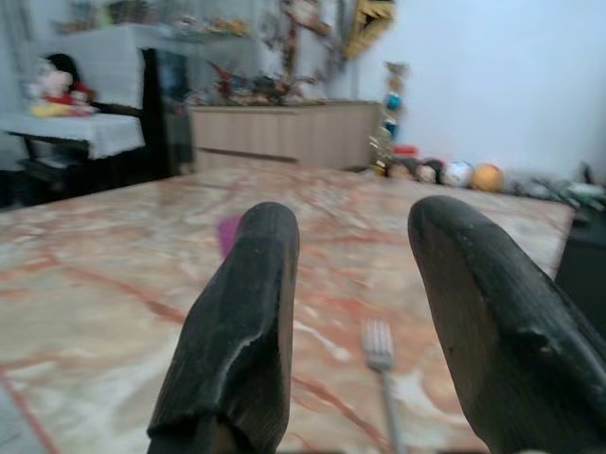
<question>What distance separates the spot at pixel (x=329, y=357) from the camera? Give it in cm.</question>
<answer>Along the camera's viewing axis, the spot at pixel (x=329, y=357) is 33.7 cm out.</answer>
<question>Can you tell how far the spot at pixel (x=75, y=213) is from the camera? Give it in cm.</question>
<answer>Measured from the camera, the spot at pixel (x=75, y=213) is 75.0 cm away.</answer>
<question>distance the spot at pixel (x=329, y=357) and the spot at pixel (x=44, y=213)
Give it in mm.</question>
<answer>The distance separating the spot at pixel (x=329, y=357) and the spot at pixel (x=44, y=213) is roughly 696 mm.</answer>
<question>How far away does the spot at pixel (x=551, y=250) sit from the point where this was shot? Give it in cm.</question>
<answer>The spot at pixel (x=551, y=250) is at a depth of 56.5 cm.</answer>
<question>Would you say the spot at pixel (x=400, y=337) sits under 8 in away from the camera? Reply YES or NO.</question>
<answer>NO</answer>
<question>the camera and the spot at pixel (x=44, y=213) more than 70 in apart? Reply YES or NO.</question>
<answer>NO</answer>
